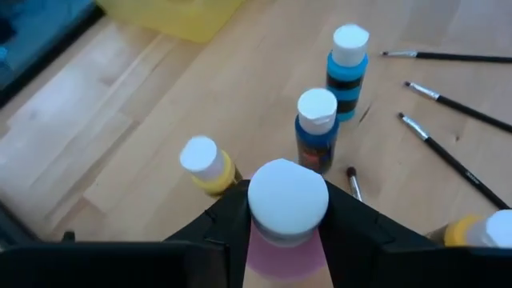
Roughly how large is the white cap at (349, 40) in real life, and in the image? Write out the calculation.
True size ≈ 3.2 cm
Edges: (345, 65), (353, 24)
Apparent size = √((353 − 345)² + (65 − 24)²) = 42 px
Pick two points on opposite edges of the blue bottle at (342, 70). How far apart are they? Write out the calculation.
True size ≈ 3.1 cm
Edges: (327, 67), (363, 76)
Apparent size = √((363 − 327)² + (76 − 67)²) = 37 px
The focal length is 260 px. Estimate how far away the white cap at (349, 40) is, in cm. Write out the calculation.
Distance from the camera = focal length × true size / apparent size = 260 × 3.2 / 42 = 19.8 cm
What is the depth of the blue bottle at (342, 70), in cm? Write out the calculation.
Distance from the camera = focal length × true size / apparent size = 260 × 3.1 / 37 = 21.8 cm
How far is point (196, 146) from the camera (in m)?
0.180
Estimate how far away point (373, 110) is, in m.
0.279
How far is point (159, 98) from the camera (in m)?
0.343
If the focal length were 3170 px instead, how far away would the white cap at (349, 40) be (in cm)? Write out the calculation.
Distance from the camera = focal length × true size / apparent size = 3170 × 3.2 / 42 = 241.5 cm
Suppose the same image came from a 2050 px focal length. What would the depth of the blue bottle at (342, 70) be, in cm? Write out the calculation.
Distance from the camera = focal length × true size / apparent size = 2050 × 3.1 / 37 = 171.8 cm
